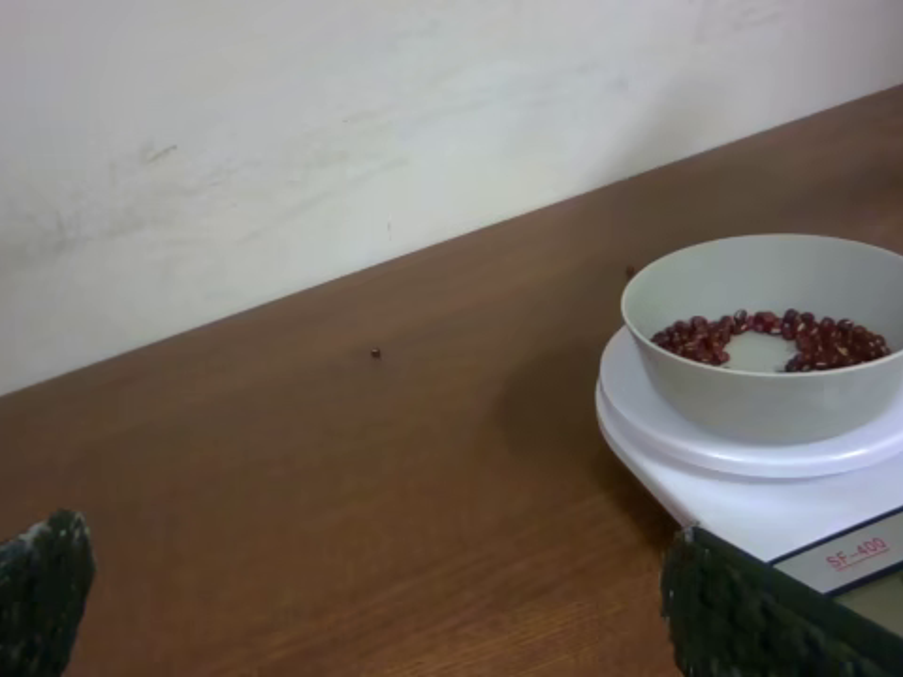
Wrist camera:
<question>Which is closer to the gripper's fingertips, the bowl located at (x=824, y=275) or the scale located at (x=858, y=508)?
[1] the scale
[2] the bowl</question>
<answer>1</answer>
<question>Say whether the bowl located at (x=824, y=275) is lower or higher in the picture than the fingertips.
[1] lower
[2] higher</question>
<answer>2</answer>
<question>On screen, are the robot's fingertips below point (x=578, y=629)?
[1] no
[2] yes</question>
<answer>1</answer>
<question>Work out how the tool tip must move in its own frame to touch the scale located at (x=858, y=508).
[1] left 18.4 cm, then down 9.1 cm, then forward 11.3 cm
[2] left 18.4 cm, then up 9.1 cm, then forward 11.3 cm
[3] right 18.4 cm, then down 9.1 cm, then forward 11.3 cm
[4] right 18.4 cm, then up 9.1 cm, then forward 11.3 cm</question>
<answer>3</answer>
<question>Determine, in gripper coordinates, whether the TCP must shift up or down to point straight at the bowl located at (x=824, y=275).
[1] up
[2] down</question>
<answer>2</answer>
